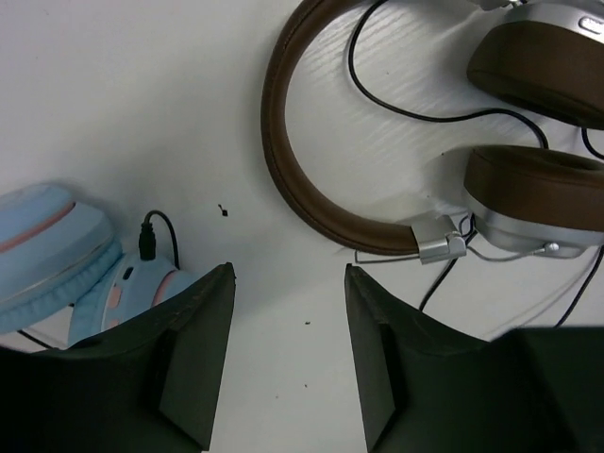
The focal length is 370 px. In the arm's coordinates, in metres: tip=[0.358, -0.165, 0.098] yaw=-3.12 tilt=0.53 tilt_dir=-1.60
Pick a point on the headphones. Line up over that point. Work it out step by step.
Headphones: at (63, 259)
Spot straight below the gripper: (289, 207)
Gap right in the picture ≈ -0.108 m
Gap up in the picture ≈ -0.005 m
Picture right, in the arm's axes = (cos(yaw), sin(yaw)) = (cos(-3.12), sin(-3.12)) = (-1.000, -0.022)
Picture up, in the arm's axes = (-sin(yaw), cos(yaw)) = (0.022, -1.000)
Move = gap right × picture right + gap up × picture up = -0.108 × (-1.000, -0.022) + (-0.005) × (0.022, -1.000) = (0.108, 0.007) m
New position = tip + move = (0.358, -0.165) + (0.108, 0.007) = (0.466, -0.158) m
Distance to move = √(0.108² + 0.007²) = 0.108 m
Lined up before moving (within 0.02 m)? 0.108 ≥ 0.02, so no
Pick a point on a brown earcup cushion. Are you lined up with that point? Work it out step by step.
Brown earcup cushion: at (544, 68)
Spot straight below the gripper: (289, 207)
Gap right in the picture ≈ 0.106 m
Gap up in the picture ≈ 0.078 m
Picture right, in the arm's axes = (cos(yaw), sin(yaw)) = (cos(-3.12), sin(-3.12)) = (-1.000, -0.022)
Picture up, in the arm's axes = (-sin(yaw), cos(yaw)) = (0.022, -1.000)
Move = gap right × picture right + gap up × picture up = 0.106 × (-1.000, -0.022) + 0.078 × (0.022, -1.000) = (-0.104, -0.080) m
New position = tip + move = (0.358, -0.165) + (-0.104, -0.080) = (0.254, -0.245) m
Distance to move = √((-0.104)² + (-0.080)²) = 0.131 m
Lined up (within 0.02 m)? 0.131 ≥ 0.02, so no
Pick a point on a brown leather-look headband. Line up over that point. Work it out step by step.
Brown leather-look headband: at (363, 235)
Spot straight below the gripper: (289, 207)
Gap right in the picture ≈ 0.043 m
Gap up in the picture ≈ -0.008 m
Picture right, in the arm's axes = (cos(yaw), sin(yaw)) = (cos(-3.12), sin(-3.12)) = (-1.000, -0.022)
Picture up, in the arm's axes = (-sin(yaw), cos(yaw)) = (0.022, -1.000)
Move = gap right × picture right + gap up × picture up = 0.043 × (-1.000, -0.022) + (-0.008) × (0.022, -1.000) = (-0.043, 0.007) m
New position = tip + move = (0.358, -0.165) + (-0.043, 0.007) = (0.315, -0.158) m
Distance to move = √((-0.043)² + 0.007²) = 0.044 m
Lined up before moving (within 0.02 m)? 0.044 ≥ 0.02, so no
